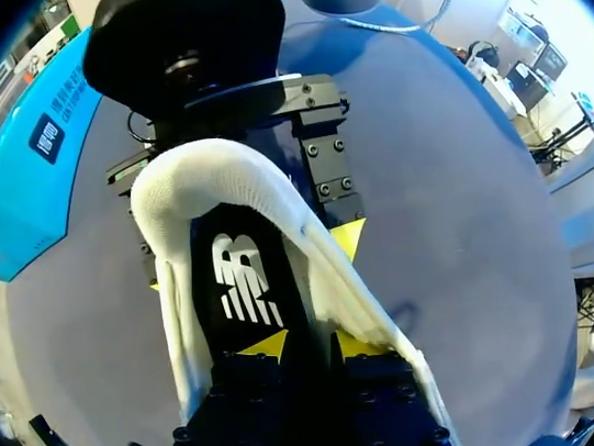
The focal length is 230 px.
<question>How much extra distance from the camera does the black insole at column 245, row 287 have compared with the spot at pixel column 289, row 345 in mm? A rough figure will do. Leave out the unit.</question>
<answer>25</answer>
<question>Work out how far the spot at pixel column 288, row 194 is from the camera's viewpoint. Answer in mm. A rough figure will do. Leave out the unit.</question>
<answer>66</answer>
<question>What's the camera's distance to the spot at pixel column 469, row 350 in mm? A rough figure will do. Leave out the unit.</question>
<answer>133</answer>
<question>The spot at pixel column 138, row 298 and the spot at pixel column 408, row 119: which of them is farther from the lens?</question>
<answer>spot at pixel column 408, row 119</answer>
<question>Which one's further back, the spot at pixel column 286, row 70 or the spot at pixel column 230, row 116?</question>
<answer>spot at pixel column 286, row 70</answer>
